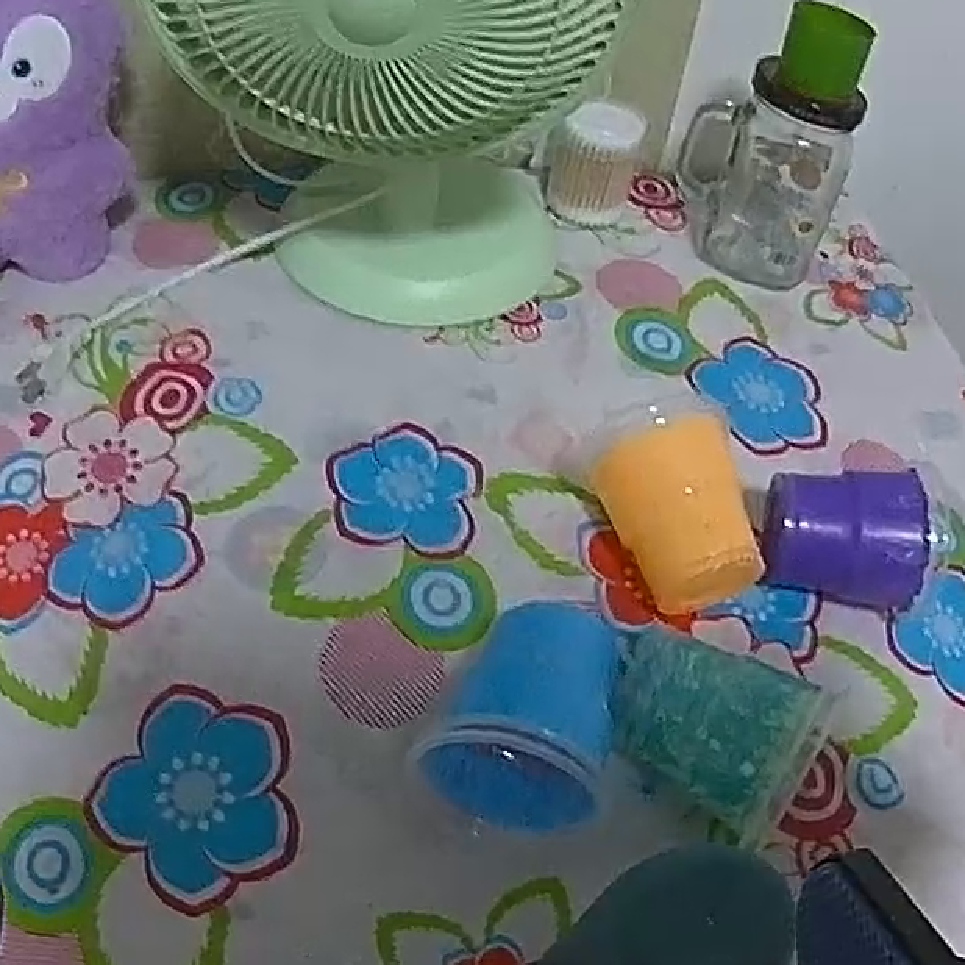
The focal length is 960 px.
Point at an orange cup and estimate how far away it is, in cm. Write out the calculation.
Location: (681, 509)
Endpoints: (619, 543), (744, 485)
Size in the image = √((744 - 619)² + (543 - 485)²) = 138 px
True size ≈ 6.3 cm
Depth = focal length × true size / size in the image = 960 × 6.3 / 138 = 43.8 cm
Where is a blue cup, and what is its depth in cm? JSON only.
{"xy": [525, 720], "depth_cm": 32.7}
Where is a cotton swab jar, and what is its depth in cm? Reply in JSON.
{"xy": [595, 158], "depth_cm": 57.0}
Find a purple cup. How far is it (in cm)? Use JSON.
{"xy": [853, 533], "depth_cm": 40.6}
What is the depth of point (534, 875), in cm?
36.9
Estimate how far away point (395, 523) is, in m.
0.463
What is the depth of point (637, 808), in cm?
38.7
